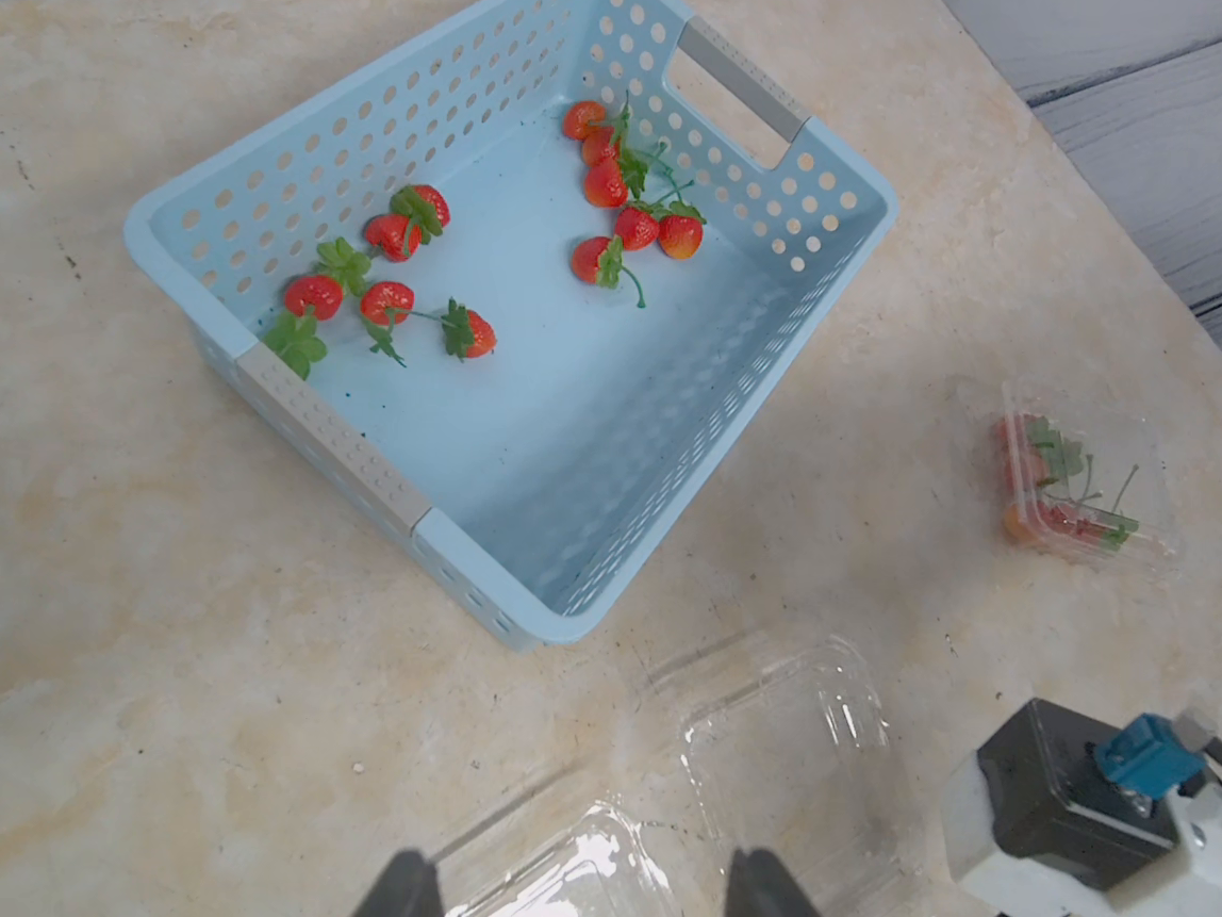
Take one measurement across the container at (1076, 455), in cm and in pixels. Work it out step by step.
True span ~ 10.5 cm
Opposite edges: (996, 452), (1170, 510)
Apparent span = sqrt((1170 - 996)**2 + (510 - 452)**2) = 183 px
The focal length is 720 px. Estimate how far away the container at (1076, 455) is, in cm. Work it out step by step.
Depth = focal length * true span / apparent span = 720 * 10.5 / 183 = 41.3 cm
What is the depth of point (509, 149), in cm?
41.1
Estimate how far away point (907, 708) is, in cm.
34.9
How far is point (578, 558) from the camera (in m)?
0.33
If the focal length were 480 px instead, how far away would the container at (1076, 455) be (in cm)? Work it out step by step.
Depth = focal length * true span / apparent span = 480 * 10.5 / 183 = 27.5 cm
